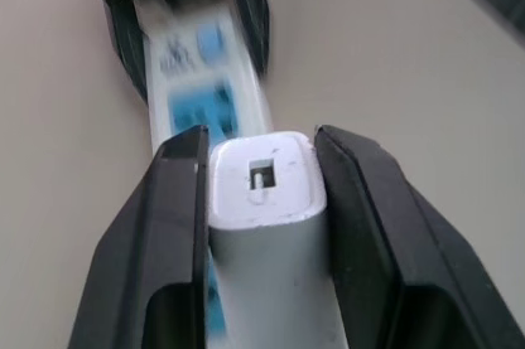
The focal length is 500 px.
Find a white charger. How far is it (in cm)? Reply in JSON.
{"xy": [268, 223], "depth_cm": 8.1}
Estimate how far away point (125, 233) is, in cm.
7.1
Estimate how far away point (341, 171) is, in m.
0.083
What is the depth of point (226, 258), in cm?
8.7
